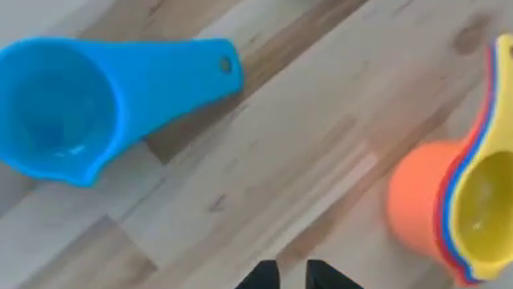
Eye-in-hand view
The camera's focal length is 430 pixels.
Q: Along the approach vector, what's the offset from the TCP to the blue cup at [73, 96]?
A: 11.9 cm
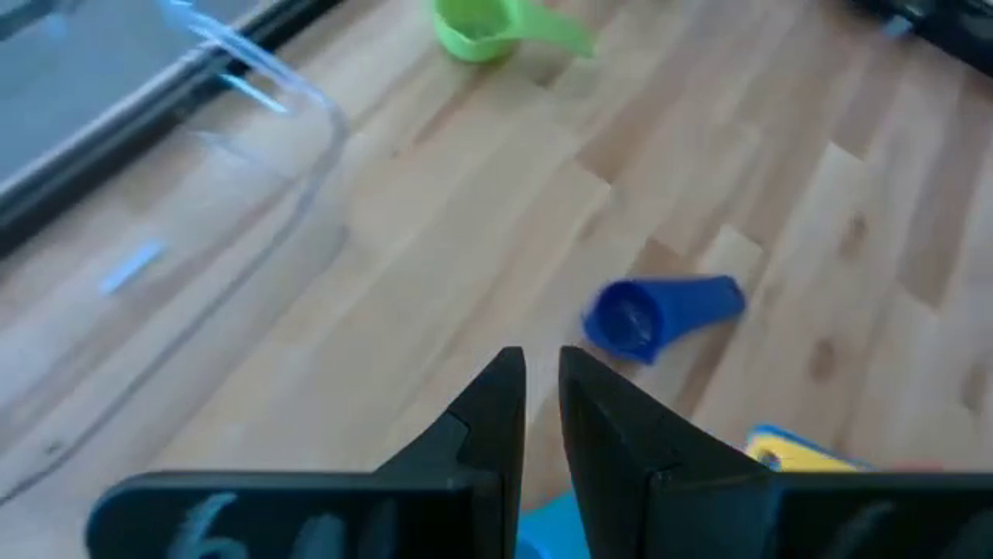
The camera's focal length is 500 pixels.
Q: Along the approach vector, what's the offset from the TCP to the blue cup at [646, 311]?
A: 22.0 cm
